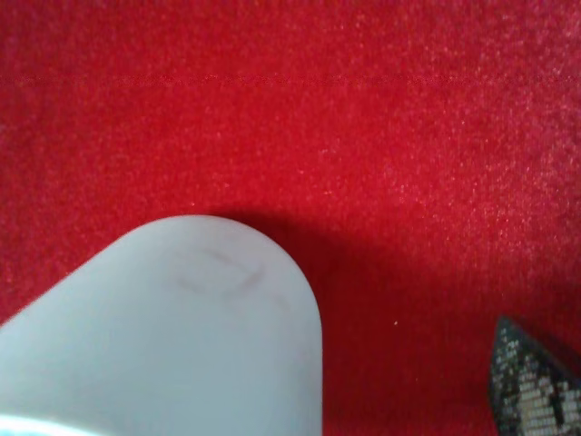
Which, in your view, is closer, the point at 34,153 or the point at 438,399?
the point at 34,153

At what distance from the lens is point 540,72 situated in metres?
0.163

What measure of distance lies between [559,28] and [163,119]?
11.7 cm

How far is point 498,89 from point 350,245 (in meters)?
0.063

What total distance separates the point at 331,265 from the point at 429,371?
0.160 feet

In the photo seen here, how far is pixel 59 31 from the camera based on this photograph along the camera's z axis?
6.10 inches

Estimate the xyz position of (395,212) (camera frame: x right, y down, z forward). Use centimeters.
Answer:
(3.2, -0.2, 17.0)

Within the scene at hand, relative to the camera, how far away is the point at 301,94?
0.529 feet

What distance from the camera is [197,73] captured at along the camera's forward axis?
15.9cm

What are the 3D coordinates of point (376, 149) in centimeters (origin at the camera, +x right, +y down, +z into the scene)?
(2.5, -2.1, 16.6)

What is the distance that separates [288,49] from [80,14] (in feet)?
0.191

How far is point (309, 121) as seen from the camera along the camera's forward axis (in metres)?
0.163

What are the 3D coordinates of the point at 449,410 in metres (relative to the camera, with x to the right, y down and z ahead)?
(0.052, 0.064, 0.185)

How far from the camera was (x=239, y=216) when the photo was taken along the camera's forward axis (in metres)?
0.168

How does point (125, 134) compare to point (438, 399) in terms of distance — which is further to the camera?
point (438, 399)

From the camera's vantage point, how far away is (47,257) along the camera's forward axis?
0.552 ft

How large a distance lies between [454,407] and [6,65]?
0.567 ft

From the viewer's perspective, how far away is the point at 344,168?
16.6 cm

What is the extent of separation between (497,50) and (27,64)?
0.438ft

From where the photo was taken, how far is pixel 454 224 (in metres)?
0.172

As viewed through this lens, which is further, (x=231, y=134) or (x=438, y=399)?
(x=438, y=399)
